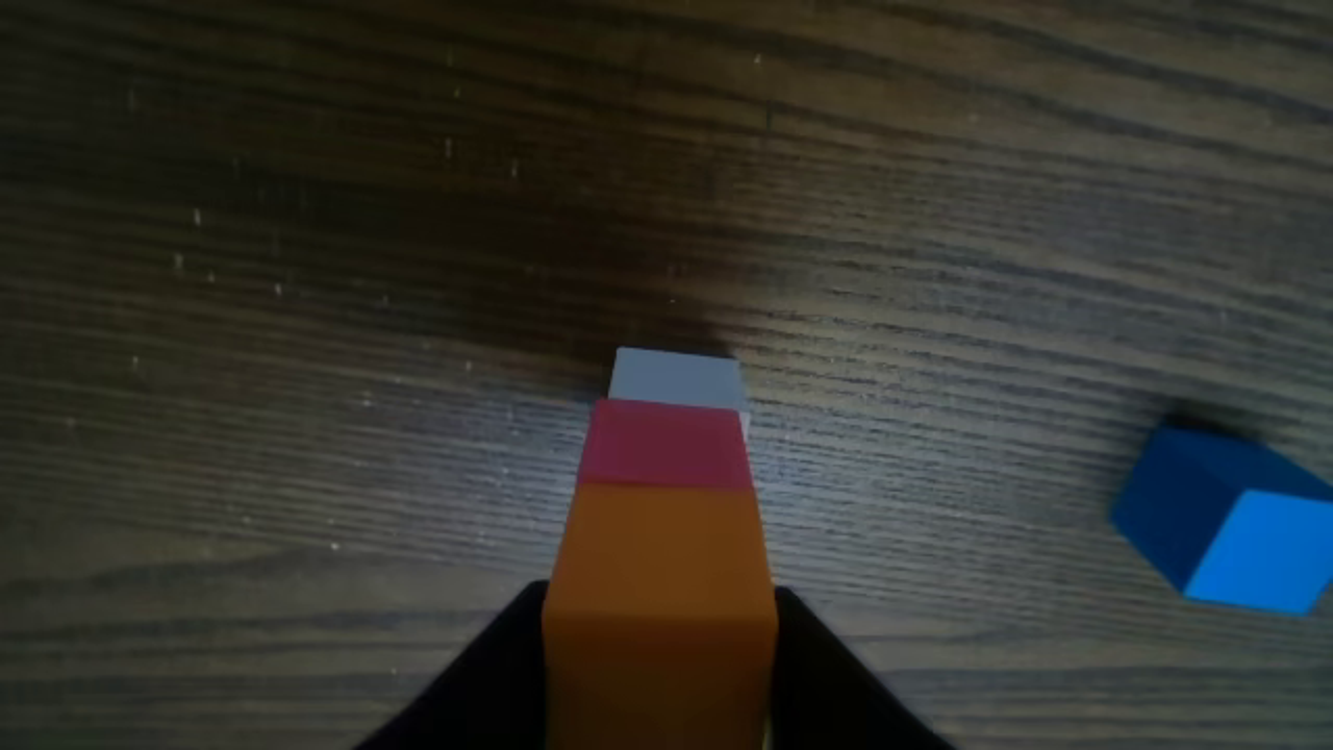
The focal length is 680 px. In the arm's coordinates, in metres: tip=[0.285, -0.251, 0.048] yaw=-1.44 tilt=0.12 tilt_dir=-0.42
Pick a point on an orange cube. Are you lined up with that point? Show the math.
Orange cube: at (661, 561)
Where the gripper would land: (653, 626)
Error right in the picture ≈ 0.001 m
Error up in the picture ≈ 0.017 m
Picture right, in the arm's axes = (cos(yaw), sin(yaw)) = (cos(-1.44), sin(-1.44)) = (0.130, -0.991)
Picture up, in the arm's axes = (-sin(yaw), cos(yaw)) = (0.991, 0.130)
Move = error right × picture right + error up × picture up = 0.001 × (0.130, -0.991) + 0.017 × (0.991, 0.130) = (0.017, 0.001) m
Target = tip + move = (0.285, -0.251) + (0.017, 0.001) = (0.302, -0.250) m
Length of the move = √(0.017² + 0.001²) = 0.017 m
Lined up (within 0.02 m)? 0.017 < 0.02, so yes
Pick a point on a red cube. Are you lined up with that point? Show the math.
Red cube: at (667, 446)
Where the gripper would land: (653, 626)
Error right in the picture ≈ 0.003 m
Error up in the picture ≈ 0.020 m
Picture right, in the arm's axes = (cos(yaw), sin(yaw)) = (cos(-1.44), sin(-1.44)) = (0.130, -0.991)
Picture up, in the arm's axes = (-sin(yaw), cos(yaw)) = (0.991, 0.130)
Move = error right × picture right + error up × picture up = 0.003 × (0.130, -0.991) + 0.020 × (0.991, 0.130) = (0.020, 0.000) m
Target = tip + move = (0.285, -0.251) + (0.020, 0.000) = (0.305, -0.251) m
Length of the move = √(0.020² + 0.000²) = 0.02000 m
Lined up (within 0.02 m)? 0.02000 ≥ 0.02, so no
